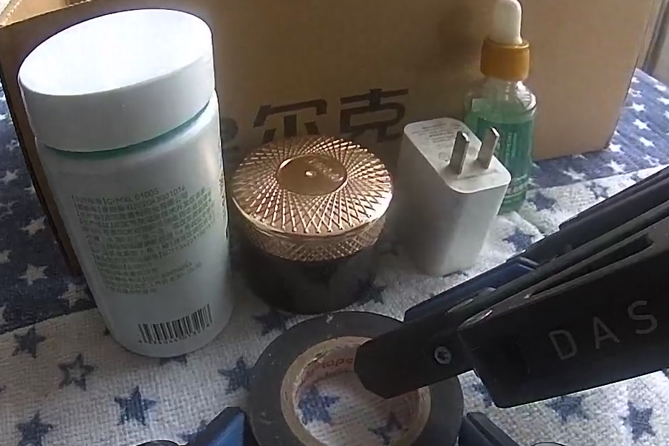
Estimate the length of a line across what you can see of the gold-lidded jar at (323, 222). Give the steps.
Actual size ≈ 4.4 cm
Edge pixels: (242, 232), (384, 215)
Apparent size = √((384 − 242)² + (232 − 215)²) = 143 px
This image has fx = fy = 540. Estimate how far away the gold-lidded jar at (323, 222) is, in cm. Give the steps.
Depth = focal length × actual size ÷ apparent size = 540 × 4.4 ÷ 143 = 16.6 cm
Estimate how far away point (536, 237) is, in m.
0.210
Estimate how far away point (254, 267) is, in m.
0.176
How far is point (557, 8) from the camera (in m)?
0.189
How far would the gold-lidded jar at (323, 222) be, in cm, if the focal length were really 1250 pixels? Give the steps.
Depth = focal length × actual size ÷ apparent size = 1250 × 4.4 ÷ 143 = 38.5 cm
